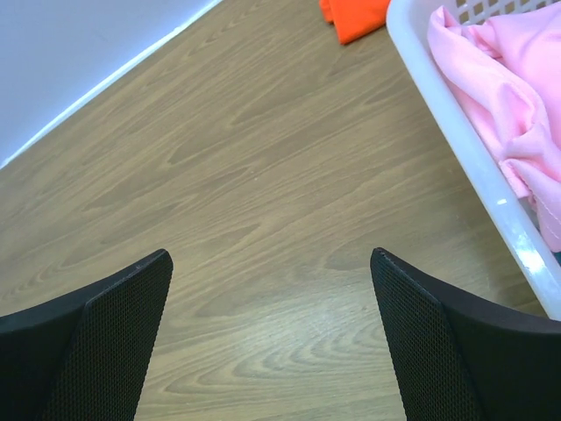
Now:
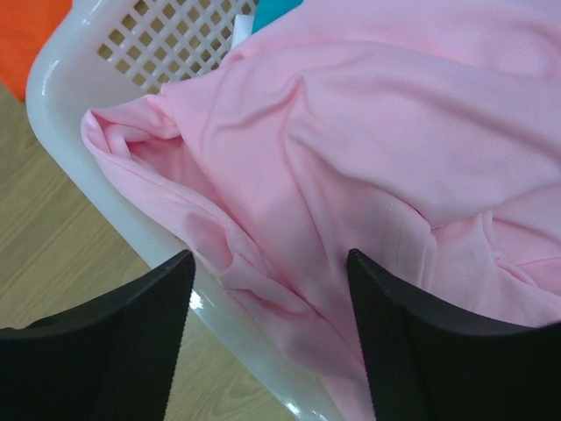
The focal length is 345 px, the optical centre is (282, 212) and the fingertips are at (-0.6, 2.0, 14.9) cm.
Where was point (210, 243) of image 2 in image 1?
[511, 113]
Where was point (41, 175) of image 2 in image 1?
[328, 98]
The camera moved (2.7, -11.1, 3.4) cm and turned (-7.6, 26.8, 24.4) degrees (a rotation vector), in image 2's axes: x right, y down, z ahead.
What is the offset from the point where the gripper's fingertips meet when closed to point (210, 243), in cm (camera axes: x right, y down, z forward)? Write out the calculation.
Match in image 1: (511, 113)
Lens distortion: small
Without the rotation = (511, 113) rotated by (7.6, -26.8, -24.4) degrees = (272, 32)
Parallax in y = 32 - 243 = -211 px
Pixels from centre = 32 - 212 = -180 px
Depth = (focal length × move down - pixels from centre × move ahead) / parallax = (345 × (-11.1) - (-180) × 3.4) / (-211) = (-3829.5 - (-612)) / (-211) = -3217.5 / (-211) = 15.2 cm
Right of the camera = (x - centre x) × depth / focal length = (210 - 282) × 15.2 / 345 = -3.2 cm
Down from the camera = (y - centre y) × depth / focal length = (243 - 212) × 15.2 / 345 = 1.4 cm
From the fingertips = (right, down, depth) - fingertips = (-3.2, 1.4, 15.2) - (-0.6, 2.0, 14.9) = (-2.6, -0.6, 0.3) cm
Between the fingers? maybe
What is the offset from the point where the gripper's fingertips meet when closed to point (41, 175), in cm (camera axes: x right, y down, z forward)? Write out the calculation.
Match in image 1: (328, 98)
Lens distortion: small
Without the rotation = (328, 98) rotated by (7.6, -26.8, -24.4) degrees = (92, 60)
Parallax in y = 60 - 175 = -115 px
Pixels from centre = 60 - 212 = -152 px
Depth = (focal length × move down - pixels from centre × move ahead) / parallax = (345 × (-11.1) - (-152) × 3.4) / (-115) = (-3829.5 - (-516.8)) / (-115) = -3312.7 / (-115) = 28.8 cm
Right of the camera ≈ -20.4 cm
Down from the camera ≈ -3.1 cm
From the fingertips = (right, down, depth) - fingertips = (-20.4, -3.1, 28.8) - (-0.6, 2.0, 14.9) = (-19.8, -5.1, 13.9) cm
Between the fingers? no
